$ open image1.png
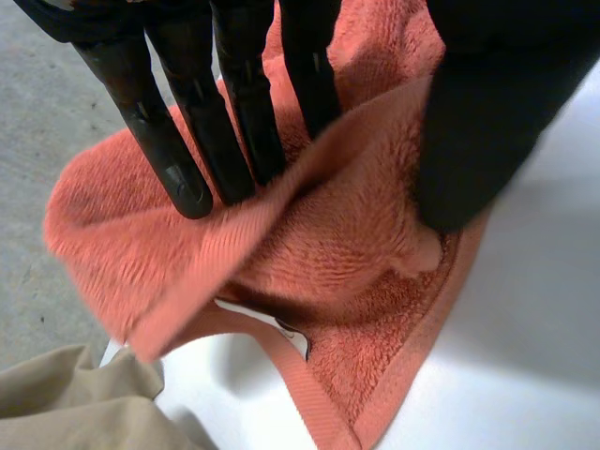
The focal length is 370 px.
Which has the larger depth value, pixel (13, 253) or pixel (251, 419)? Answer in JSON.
{"answer": "pixel (13, 253)"}

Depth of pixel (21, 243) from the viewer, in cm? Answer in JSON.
{"answer_cm": 54.0}

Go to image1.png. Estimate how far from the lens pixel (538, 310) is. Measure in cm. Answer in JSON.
{"answer_cm": 11.5}

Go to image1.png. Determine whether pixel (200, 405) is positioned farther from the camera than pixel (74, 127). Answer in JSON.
{"answer": false}

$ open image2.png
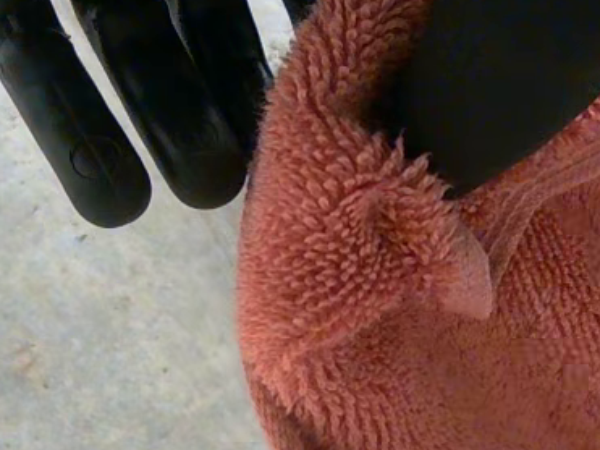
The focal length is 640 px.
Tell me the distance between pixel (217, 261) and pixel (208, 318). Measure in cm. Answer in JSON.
{"answer_cm": 6.5}

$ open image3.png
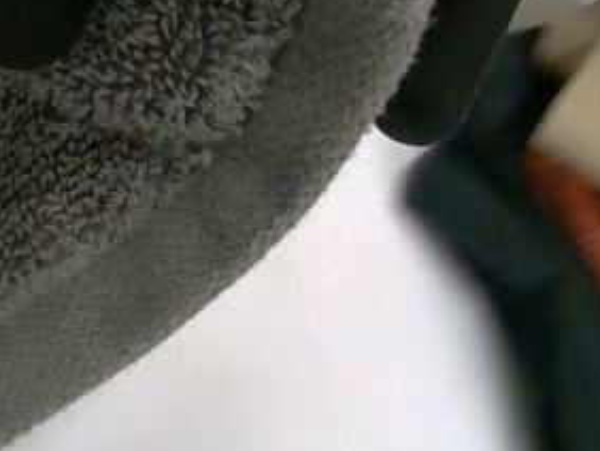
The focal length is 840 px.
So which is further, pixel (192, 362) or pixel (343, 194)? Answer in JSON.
{"answer": "pixel (343, 194)"}

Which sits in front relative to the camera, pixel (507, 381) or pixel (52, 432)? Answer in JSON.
{"answer": "pixel (52, 432)"}

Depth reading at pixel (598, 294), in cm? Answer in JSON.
{"answer_cm": 27.6}

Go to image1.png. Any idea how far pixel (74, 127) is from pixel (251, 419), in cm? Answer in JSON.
{"answer_cm": 59.8}

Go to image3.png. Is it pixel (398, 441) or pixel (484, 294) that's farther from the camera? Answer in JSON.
{"answer": "pixel (484, 294)"}

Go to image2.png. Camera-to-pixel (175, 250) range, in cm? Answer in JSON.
{"answer_cm": 71.4}

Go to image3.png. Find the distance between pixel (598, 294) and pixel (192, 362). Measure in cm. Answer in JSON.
{"answer_cm": 13.3}

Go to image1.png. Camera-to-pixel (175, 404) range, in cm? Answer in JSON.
{"answer_cm": 25.9}

